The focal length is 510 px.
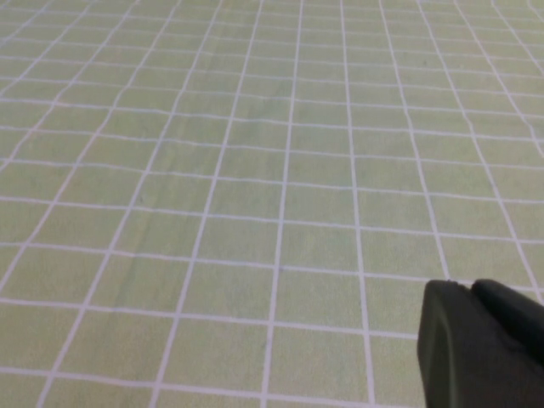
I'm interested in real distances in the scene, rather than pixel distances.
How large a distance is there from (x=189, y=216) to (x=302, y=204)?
0.079 metres

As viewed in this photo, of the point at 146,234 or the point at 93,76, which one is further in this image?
the point at 93,76

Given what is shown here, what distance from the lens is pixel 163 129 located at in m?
0.433

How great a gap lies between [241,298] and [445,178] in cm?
19.2

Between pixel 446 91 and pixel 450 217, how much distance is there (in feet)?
0.636

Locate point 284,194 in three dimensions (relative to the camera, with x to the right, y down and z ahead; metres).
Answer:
(0.011, -0.012, 0.369)

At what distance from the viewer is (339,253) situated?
0.324 m

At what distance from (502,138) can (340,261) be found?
0.691ft

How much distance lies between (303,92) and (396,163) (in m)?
0.136

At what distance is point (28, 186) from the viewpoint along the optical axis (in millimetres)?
368

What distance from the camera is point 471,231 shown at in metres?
0.343

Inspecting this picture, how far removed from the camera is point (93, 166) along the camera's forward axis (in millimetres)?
390

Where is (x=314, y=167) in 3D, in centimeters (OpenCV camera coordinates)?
(3.6, -3.4, 39.7)

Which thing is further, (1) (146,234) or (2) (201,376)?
(1) (146,234)

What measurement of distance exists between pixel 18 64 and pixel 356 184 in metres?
0.371

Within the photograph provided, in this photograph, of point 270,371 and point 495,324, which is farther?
point 270,371

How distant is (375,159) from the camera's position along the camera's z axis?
1.335 ft

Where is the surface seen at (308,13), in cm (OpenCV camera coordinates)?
(5.1, -25.3, 65.8)

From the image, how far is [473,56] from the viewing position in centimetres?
56.2

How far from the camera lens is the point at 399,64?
0.545 m

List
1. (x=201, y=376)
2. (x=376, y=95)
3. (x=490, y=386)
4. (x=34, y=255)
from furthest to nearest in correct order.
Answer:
(x=376, y=95) > (x=34, y=255) > (x=201, y=376) > (x=490, y=386)

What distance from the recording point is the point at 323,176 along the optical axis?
1.270ft

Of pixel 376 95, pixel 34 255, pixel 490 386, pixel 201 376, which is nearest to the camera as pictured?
pixel 490 386
